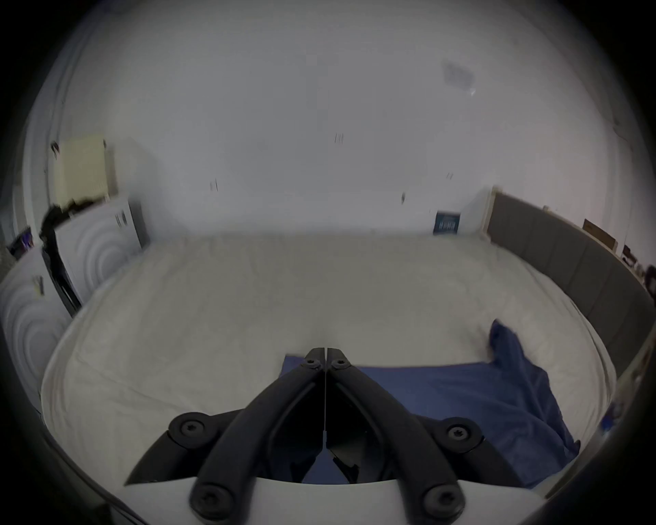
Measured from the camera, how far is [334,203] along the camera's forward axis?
3.041 ft

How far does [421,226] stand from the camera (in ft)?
3.277

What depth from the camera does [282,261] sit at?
0.654 meters

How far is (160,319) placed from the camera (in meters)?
0.372

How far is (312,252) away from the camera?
71.9cm

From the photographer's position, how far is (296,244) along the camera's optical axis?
2.565ft

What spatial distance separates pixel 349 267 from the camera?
624mm

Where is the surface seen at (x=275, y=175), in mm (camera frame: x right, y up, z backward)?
(-253, 418, -844)

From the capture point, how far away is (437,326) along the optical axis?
0.396 meters

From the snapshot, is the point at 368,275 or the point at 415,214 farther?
the point at 415,214

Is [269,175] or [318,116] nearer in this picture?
[318,116]

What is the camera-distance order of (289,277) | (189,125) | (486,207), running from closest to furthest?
1. (289,277)
2. (189,125)
3. (486,207)

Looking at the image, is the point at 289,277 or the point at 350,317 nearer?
the point at 350,317

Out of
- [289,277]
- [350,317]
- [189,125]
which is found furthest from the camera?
[189,125]

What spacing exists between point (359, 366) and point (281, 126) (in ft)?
3.126

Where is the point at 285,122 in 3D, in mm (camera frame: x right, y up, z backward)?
(-197, 644, -723)

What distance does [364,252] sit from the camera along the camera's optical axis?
727 millimetres

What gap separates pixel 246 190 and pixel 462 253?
1.056m

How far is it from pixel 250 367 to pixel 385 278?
0.437 metres

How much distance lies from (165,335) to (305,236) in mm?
673

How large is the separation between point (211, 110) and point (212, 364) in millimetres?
1067

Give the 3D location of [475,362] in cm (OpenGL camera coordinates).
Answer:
(31.0, -20.9, -29.6)

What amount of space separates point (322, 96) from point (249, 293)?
875mm
